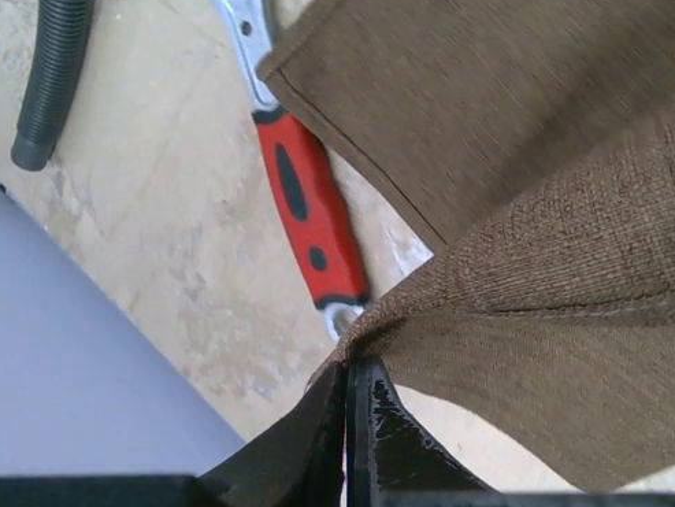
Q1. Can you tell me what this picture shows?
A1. A dark gripper is pinching a piece of brown cloth above a pale, mottled surface, with a red-handled metal tool and a grey ribbed tube lying nearby.

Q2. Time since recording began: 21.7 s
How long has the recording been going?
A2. 21.7 seconds

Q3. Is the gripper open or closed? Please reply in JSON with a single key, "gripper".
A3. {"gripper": "closed"}

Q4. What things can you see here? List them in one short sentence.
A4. I can see a brown cloth, a red-handled metal tool, a grey ribbed tube, a smooth pale bluish-grey surface and a dark gripper.

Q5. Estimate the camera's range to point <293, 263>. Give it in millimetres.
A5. 335 mm

